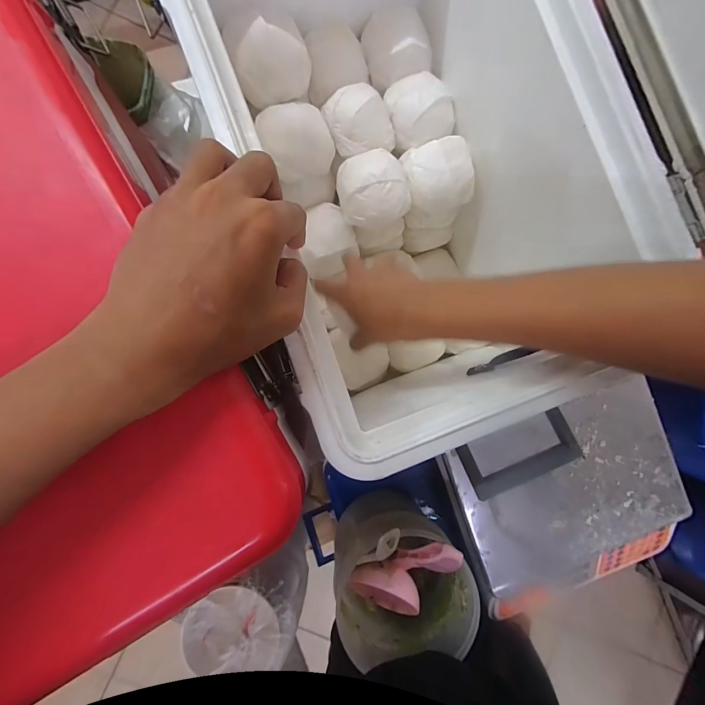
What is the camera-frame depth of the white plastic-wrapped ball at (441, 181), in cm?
42.7
